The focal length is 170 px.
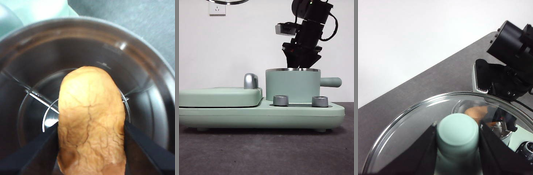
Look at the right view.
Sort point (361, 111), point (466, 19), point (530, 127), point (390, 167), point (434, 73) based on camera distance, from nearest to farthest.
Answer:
point (390, 167), point (530, 127), point (361, 111), point (434, 73), point (466, 19)

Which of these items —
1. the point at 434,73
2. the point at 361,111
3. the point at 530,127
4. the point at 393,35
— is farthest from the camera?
the point at 434,73

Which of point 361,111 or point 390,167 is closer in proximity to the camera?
point 390,167

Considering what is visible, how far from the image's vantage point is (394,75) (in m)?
0.682

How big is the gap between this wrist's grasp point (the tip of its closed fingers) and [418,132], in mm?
58

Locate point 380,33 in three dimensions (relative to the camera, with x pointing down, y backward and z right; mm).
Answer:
(-179, -567, -213)

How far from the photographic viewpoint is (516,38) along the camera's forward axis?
0.785 ft

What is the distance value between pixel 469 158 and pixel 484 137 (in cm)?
2.0

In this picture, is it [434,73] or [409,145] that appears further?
[434,73]

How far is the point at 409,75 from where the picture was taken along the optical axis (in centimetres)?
73.5

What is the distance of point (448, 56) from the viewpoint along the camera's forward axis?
2.773 ft

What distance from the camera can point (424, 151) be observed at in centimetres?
8.5

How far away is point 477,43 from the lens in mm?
924

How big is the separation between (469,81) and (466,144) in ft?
1.996

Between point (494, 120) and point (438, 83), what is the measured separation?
540 mm

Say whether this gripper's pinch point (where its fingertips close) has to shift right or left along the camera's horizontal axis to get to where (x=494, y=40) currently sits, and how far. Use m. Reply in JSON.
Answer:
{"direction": "right", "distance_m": 0.065}

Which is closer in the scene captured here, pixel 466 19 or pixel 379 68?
pixel 379 68

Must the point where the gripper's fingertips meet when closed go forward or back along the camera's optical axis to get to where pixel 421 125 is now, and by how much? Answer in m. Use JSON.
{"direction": "forward", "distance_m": 0.046}

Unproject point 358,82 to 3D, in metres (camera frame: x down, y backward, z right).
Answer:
(-0.016, -0.597, -0.298)

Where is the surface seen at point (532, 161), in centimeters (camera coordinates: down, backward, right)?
(17.6, -38.1, 20.7)

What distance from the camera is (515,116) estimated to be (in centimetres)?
15.7

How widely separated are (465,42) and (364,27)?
50.4 cm

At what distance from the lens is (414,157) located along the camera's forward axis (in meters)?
0.079

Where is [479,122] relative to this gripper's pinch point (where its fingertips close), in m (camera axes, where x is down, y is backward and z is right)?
(-0.005, 0.007, 0.014)

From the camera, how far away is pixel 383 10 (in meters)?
0.541

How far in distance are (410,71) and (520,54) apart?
0.548m

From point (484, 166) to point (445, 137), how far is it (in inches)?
1.17
